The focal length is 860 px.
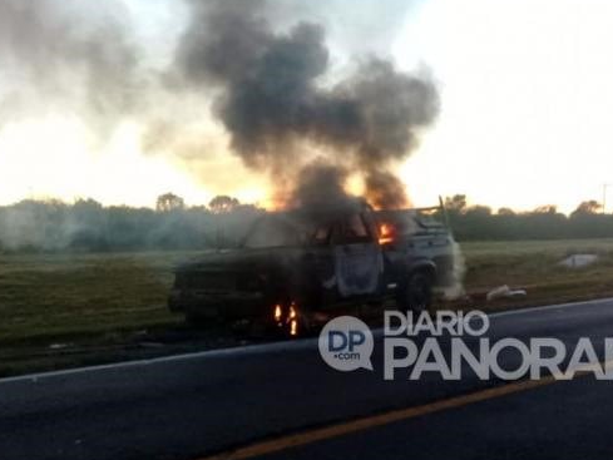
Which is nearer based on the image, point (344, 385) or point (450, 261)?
point (344, 385)

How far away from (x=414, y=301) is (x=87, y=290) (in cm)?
633

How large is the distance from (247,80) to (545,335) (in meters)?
5.34

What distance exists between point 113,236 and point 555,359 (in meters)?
11.5

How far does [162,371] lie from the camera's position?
301 inches

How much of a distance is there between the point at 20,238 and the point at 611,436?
12454 millimetres

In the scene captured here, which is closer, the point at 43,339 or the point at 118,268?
the point at 43,339

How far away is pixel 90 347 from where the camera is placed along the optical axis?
30.3 feet

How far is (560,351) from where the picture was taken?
892cm

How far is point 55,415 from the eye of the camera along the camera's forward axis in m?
5.94

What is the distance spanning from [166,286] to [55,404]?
395 inches

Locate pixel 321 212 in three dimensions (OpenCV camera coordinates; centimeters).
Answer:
(20, -24, 1162)

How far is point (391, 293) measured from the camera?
12.1 m

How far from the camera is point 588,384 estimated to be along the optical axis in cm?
728

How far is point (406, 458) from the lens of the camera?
16.7 ft

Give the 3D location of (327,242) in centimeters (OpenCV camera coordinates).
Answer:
(28, 16, 1111)

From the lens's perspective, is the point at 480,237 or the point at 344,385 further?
the point at 480,237

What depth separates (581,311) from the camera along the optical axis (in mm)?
12464

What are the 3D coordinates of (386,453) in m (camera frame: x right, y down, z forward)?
(0.48, 1.34, 5.18)

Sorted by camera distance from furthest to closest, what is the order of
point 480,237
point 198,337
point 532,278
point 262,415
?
point 480,237
point 532,278
point 198,337
point 262,415

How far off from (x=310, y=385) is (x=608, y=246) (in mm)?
28567

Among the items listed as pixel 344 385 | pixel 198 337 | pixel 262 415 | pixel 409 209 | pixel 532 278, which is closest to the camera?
pixel 262 415

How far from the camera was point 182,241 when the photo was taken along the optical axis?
17.3m
